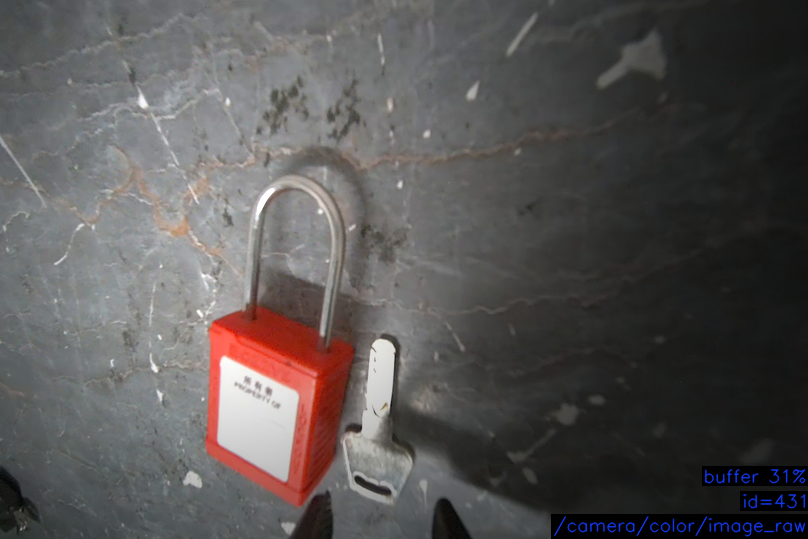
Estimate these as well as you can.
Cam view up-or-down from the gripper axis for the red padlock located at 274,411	up
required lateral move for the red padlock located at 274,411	left
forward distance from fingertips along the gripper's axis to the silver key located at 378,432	0.9 inches
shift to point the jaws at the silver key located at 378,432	0.0 inches right, then 0.2 inches up
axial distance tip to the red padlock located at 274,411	0.7 inches
